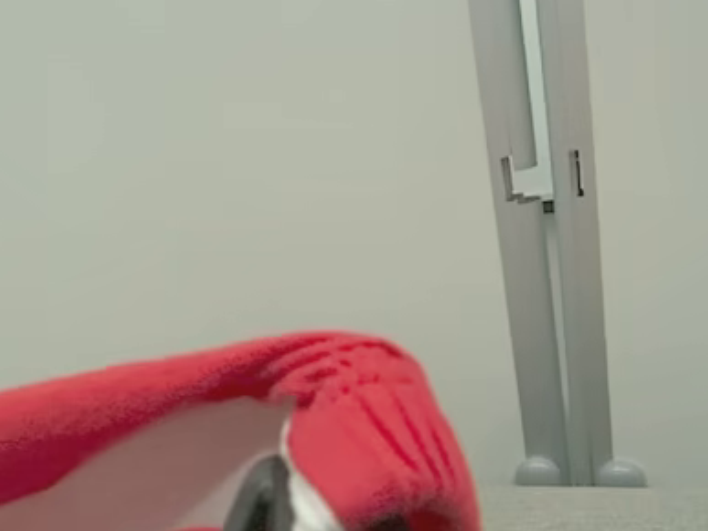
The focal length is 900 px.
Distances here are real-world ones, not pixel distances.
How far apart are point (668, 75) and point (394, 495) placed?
655mm

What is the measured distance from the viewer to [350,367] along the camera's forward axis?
4.04 inches

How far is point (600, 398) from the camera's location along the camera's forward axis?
76.7 centimetres

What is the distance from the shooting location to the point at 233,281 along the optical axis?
860 mm

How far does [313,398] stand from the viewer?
0.10 m

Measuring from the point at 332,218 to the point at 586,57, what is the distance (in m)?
0.24

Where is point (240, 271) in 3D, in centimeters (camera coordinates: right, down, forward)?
(-10.7, 0.7, 85.4)

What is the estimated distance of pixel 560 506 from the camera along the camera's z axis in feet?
1.52

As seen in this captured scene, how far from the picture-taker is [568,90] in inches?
28.15

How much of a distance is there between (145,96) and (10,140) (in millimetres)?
169

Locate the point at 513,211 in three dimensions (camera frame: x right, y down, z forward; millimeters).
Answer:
(128, -41, 758)

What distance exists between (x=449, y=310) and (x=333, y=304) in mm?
105

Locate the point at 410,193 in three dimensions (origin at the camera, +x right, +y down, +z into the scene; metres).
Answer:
(0.046, -0.058, 0.782)

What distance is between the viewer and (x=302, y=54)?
0.78m

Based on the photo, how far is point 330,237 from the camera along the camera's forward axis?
32.11 inches

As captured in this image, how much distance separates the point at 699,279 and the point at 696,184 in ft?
0.24

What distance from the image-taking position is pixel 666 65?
686mm
